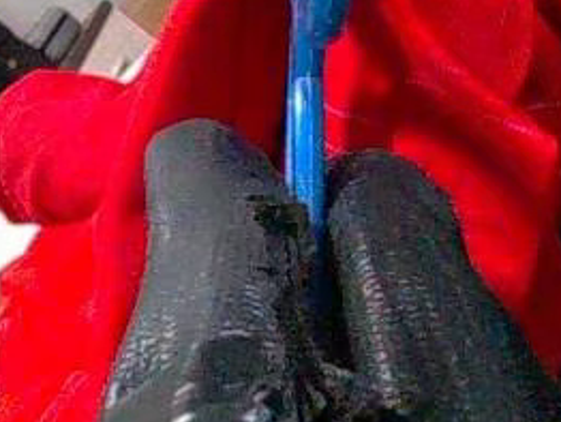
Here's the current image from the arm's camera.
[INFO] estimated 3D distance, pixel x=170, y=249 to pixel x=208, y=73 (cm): 6
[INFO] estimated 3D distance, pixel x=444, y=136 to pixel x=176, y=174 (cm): 8
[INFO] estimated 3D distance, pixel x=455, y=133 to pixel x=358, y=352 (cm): 9
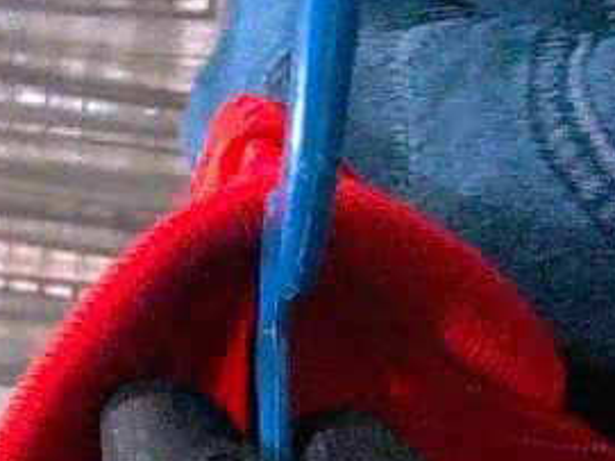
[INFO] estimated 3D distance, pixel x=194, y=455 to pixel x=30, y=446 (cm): 2
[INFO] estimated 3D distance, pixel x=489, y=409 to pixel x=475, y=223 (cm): 3
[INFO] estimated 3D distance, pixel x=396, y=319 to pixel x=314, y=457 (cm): 3
